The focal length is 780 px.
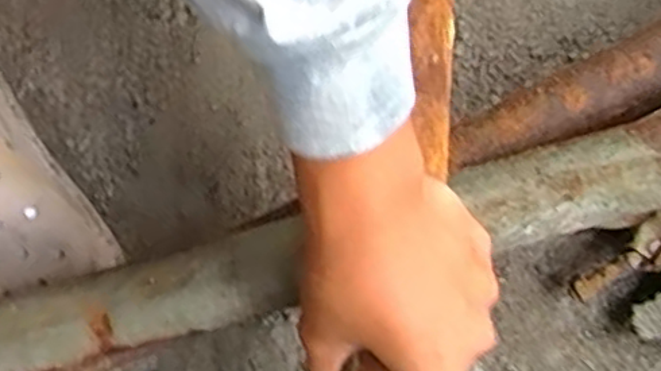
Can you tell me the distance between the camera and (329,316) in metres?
0.33

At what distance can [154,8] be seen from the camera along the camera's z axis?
580 millimetres

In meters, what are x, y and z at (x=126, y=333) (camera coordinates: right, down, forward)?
(-0.107, 0.078, 0.416)

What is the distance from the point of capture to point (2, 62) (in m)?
0.58

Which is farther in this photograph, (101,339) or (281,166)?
(281,166)

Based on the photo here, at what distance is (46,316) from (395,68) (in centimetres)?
24.7

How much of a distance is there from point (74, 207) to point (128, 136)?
66mm

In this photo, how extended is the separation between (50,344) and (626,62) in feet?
1.17

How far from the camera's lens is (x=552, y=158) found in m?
0.41

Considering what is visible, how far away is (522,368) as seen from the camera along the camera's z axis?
0.51m

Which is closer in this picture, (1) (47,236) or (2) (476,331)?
(2) (476,331)

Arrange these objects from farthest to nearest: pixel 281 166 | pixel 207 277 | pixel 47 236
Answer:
pixel 281 166
pixel 47 236
pixel 207 277

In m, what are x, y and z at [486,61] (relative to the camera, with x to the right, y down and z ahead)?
(0.112, -0.089, 0.561)

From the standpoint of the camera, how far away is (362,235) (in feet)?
0.99

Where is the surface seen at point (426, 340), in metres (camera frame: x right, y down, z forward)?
(0.041, 0.065, 0.327)

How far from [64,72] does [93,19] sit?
0.04 meters

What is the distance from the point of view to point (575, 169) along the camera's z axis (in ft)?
1.33

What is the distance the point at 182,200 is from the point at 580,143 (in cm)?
27.5

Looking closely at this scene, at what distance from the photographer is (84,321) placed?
0.41m

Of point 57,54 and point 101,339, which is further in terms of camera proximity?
point 57,54

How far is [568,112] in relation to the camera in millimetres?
446

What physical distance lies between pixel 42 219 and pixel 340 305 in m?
0.26

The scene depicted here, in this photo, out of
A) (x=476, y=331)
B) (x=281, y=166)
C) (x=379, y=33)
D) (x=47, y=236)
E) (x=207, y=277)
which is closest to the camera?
(x=379, y=33)
